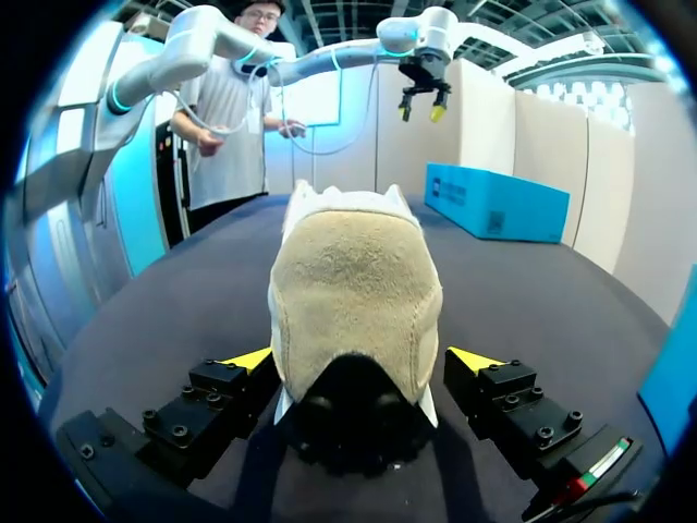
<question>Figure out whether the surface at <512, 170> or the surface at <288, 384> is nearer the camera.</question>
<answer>surface at <288, 384></answer>
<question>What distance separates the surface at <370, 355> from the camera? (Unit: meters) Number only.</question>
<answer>0.063</answer>
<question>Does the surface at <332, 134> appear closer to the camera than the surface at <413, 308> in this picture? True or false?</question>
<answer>False</answer>
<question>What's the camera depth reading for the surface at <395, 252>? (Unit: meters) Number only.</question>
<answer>0.062</answer>
